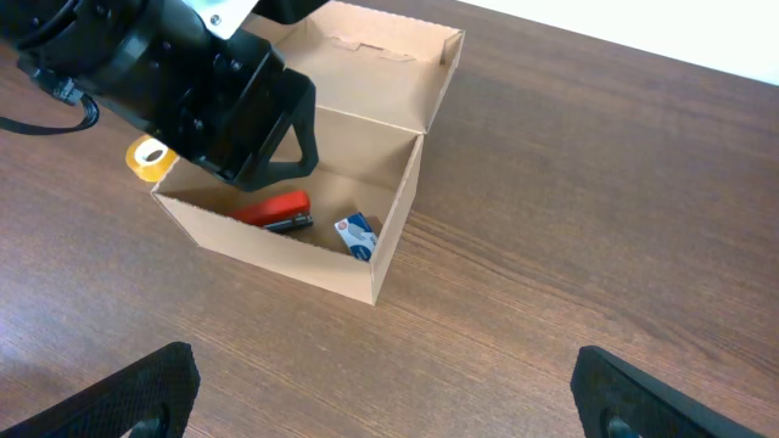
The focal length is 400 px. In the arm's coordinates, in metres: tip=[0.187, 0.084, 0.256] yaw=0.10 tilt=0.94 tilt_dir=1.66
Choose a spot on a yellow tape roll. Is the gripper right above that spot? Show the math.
Yellow tape roll: at (150, 157)
Spot straight below the gripper: (380, 417)
Error right in the image ≈ -0.264 m
Error up in the image ≈ 0.259 m
Image right, in the arm's axes = (cos(yaw), sin(yaw)) = (cos(0.10), sin(0.10)) = (0.995, 0.100)
Image up, in the arm's axes = (-sin(yaw), cos(yaw)) = (-0.100, 0.995)
Move = error right × image right + error up × image up = -0.264 × (0.995, 0.100) + 0.259 × (-0.100, 0.995) = (-0.289, 0.231) m
Goal = tip + move = (0.187, 0.084) + (-0.289, 0.231) = (-0.102, 0.315) m
Length of the move = √((-0.289)² + 0.231²) = 0.370 m
Lined up (within 0.02 m)? 0.370 ≥ 0.02, so no
